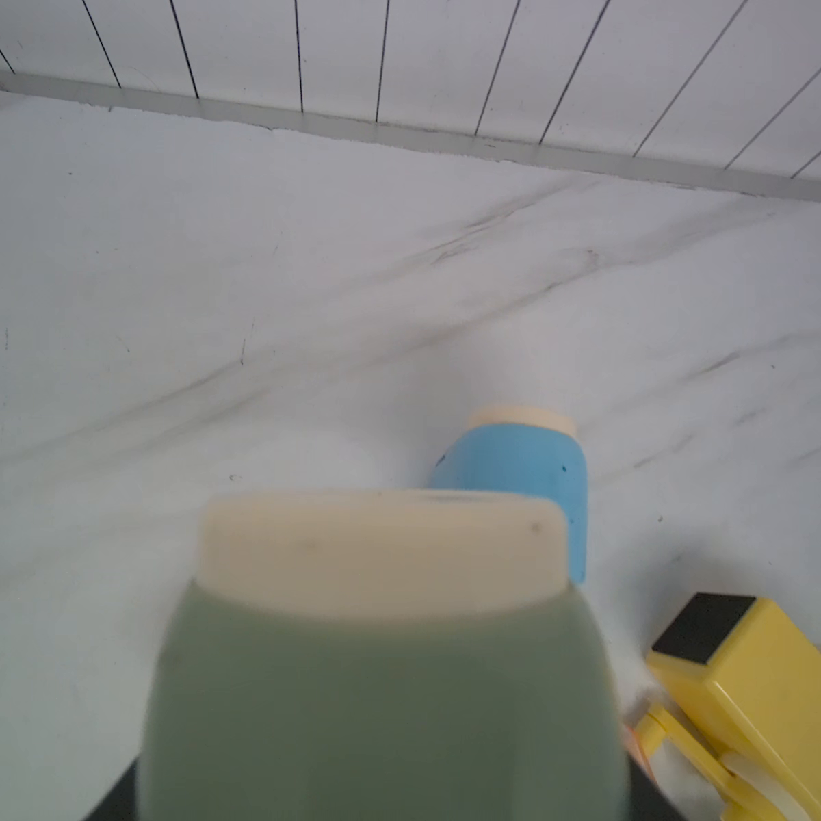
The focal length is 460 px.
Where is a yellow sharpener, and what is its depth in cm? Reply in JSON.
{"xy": [798, 737], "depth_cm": 19.5}
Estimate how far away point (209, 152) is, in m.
0.303
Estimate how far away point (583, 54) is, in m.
0.287
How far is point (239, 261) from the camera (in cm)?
28.3
